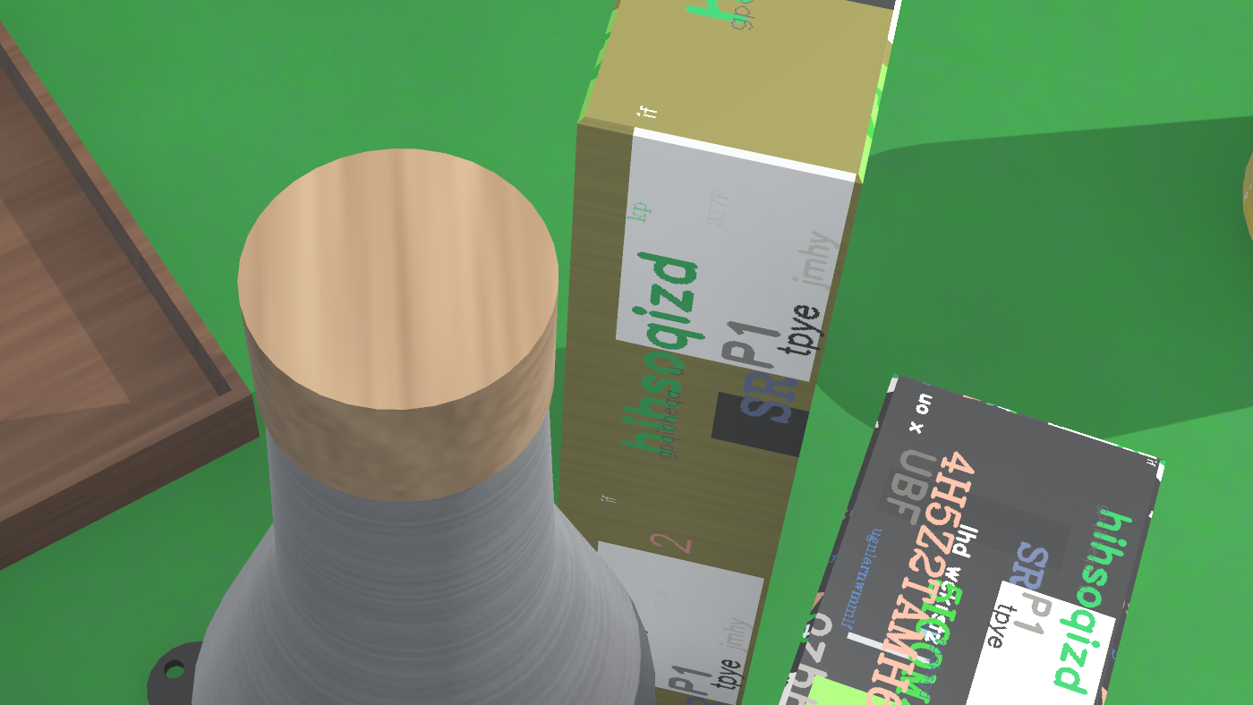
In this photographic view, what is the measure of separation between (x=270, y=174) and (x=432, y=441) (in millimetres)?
308

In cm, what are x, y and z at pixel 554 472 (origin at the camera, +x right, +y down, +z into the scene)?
(-1.5, 2.6, 45.8)

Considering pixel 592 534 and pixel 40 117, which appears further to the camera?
pixel 40 117

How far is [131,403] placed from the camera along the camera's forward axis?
0.46 m

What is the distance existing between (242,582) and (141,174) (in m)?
0.25

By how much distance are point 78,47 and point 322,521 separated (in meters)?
0.33

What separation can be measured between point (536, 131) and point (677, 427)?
0.595ft

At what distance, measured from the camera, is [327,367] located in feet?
0.64

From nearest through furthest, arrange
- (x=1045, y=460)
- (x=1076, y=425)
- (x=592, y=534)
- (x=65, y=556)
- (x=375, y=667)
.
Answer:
(x=375, y=667) → (x=1045, y=460) → (x=592, y=534) → (x=65, y=556) → (x=1076, y=425)

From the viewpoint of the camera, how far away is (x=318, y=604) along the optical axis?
23.3cm

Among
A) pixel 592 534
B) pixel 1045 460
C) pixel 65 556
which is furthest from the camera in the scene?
pixel 65 556

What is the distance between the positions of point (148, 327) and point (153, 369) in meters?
0.01

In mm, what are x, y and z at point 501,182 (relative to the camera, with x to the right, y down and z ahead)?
(-12, -17, 209)

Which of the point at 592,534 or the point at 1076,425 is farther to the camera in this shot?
the point at 1076,425

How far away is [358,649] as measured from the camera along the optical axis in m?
0.24

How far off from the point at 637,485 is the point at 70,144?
0.18 meters

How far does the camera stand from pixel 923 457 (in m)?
0.28

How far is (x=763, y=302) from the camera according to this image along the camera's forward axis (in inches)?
12.12

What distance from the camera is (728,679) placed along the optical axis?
0.41 m

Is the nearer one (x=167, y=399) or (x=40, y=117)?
(x=167, y=399)

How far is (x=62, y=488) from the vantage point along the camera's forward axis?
1.411 ft

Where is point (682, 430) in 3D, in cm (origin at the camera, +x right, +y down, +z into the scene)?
(0.9, 1.2, 34.1)

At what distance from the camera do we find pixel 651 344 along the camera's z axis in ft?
1.06
